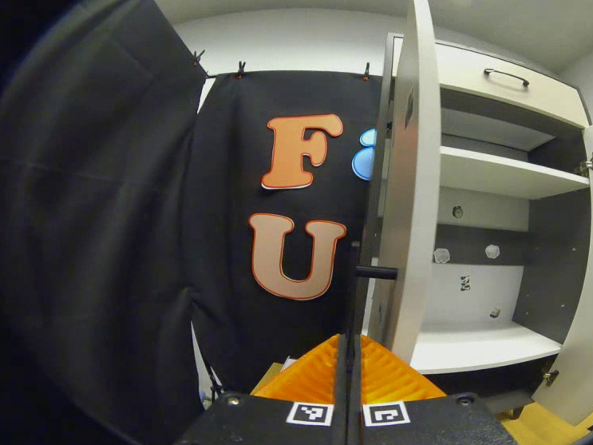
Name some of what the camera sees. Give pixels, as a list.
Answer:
- white shoe cabinet (484,175)

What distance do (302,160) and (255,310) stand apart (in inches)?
19.89

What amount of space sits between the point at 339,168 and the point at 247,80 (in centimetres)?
48.3

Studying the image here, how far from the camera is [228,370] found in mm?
754

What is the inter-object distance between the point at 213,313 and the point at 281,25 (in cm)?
127.2

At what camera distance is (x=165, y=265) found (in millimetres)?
741

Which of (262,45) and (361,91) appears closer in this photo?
(361,91)

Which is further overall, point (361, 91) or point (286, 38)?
point (286, 38)

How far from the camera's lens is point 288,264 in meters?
0.701

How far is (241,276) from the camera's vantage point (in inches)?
28.56

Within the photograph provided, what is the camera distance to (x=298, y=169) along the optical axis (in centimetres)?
69.1

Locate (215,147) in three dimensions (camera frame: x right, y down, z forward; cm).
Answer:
(-26.3, -25.9, 74.7)

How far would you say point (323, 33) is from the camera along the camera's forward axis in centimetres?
73.2

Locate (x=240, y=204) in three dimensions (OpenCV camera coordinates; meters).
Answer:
(-0.163, -0.058, 0.725)

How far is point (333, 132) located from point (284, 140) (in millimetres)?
143

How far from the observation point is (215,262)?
747 mm

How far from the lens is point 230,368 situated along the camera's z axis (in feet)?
2.465
